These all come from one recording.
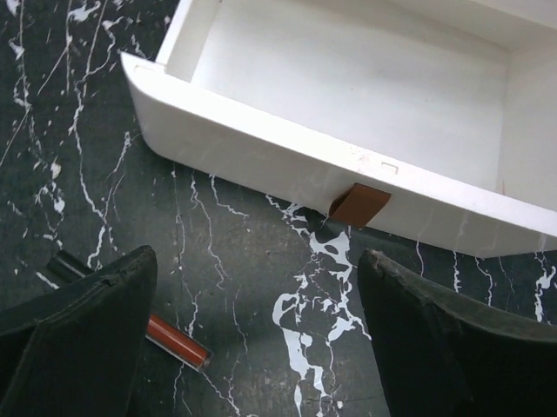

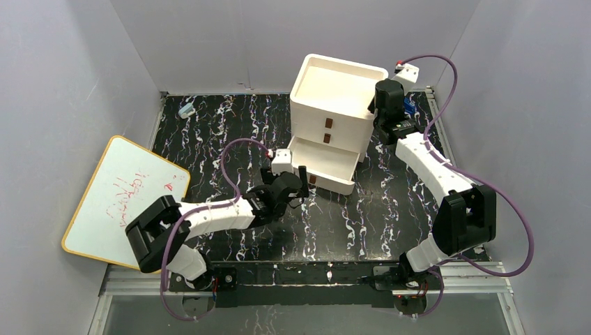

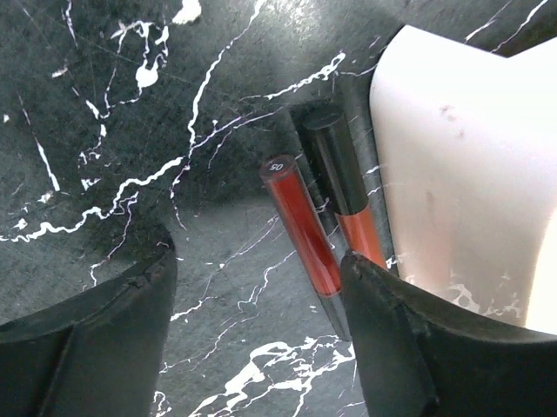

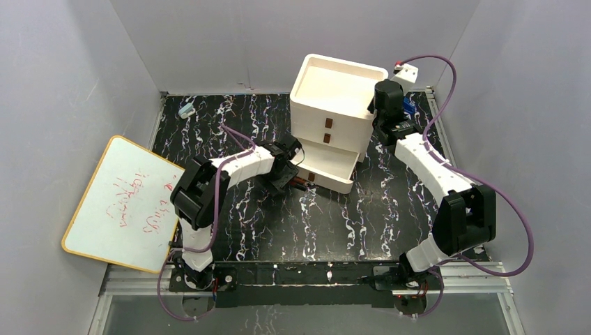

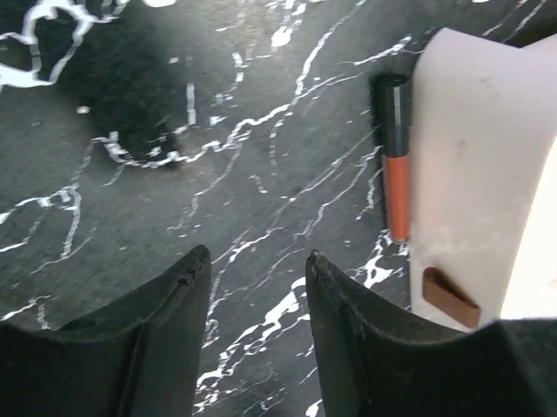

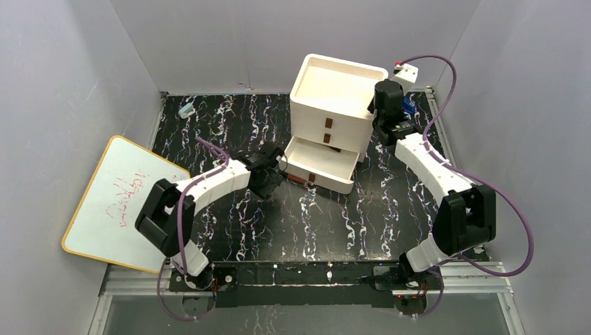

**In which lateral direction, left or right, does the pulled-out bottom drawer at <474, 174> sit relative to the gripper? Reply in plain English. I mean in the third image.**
Right.

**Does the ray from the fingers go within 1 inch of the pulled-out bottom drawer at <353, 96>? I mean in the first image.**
no

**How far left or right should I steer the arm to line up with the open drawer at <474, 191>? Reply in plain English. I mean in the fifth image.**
Probably 3.7 inches right.

